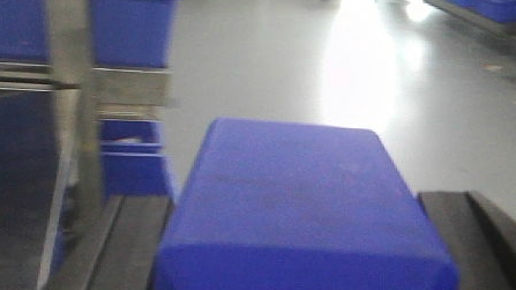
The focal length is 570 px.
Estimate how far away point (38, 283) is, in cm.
47.1
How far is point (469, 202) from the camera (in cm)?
10.6
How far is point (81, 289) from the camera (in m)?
0.084
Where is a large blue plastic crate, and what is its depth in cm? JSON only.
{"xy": [303, 262], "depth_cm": 7.7}
